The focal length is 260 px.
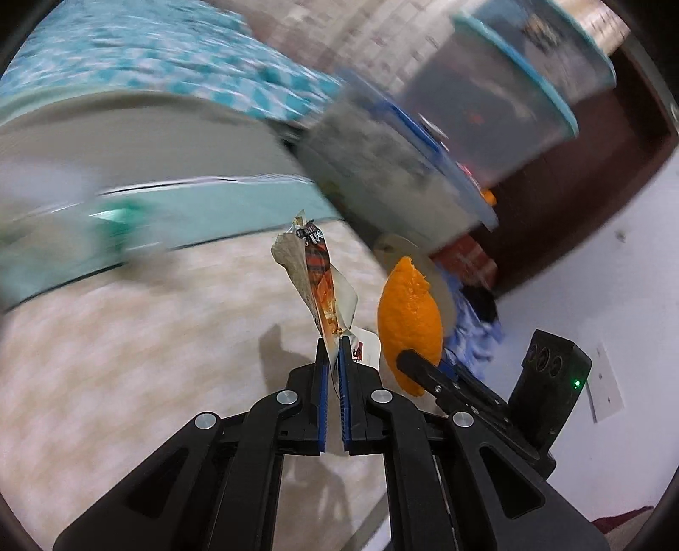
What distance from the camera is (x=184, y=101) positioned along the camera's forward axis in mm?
280

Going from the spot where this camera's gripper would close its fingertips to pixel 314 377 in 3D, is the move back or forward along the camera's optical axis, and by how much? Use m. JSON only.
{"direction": "back", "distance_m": 0.040}

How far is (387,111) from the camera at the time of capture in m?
0.393

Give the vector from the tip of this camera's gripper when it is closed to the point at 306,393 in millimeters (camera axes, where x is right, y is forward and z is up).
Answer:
(-9, -47, -2)

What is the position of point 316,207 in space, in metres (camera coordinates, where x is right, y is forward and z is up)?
(-0.022, 0.345, 0.107)

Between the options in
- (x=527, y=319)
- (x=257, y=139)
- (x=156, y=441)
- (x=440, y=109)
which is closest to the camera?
(x=156, y=441)

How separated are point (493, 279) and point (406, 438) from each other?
4.210 feet

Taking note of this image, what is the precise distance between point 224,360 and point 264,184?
0.755 feet

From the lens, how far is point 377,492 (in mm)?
171

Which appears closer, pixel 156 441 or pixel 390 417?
pixel 390 417

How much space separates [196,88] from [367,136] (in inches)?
14.14

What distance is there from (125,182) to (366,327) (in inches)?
11.61

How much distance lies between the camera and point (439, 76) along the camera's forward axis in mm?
381

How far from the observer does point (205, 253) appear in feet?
0.660

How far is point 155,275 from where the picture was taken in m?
0.162

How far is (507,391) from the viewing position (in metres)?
0.644

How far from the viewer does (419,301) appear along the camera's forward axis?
0.605ft

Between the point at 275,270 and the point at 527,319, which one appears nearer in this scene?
the point at 275,270

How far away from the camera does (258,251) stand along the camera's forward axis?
0.789 feet

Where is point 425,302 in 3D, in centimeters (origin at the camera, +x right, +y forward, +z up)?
(6.9, 18.5, -1.3)

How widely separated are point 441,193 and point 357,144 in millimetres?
196

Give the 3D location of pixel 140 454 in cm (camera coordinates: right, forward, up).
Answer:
(-11.1, 9.4, -9.7)

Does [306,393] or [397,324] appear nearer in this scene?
[306,393]

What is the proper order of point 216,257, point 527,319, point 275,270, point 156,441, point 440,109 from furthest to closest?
1. point 527,319
2. point 440,109
3. point 275,270
4. point 216,257
5. point 156,441

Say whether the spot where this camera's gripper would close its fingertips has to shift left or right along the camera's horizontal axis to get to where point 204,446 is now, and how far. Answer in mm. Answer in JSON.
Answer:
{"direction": "left", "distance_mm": 35}

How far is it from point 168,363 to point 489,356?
0.938 m

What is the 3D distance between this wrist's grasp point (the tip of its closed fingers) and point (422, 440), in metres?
0.076
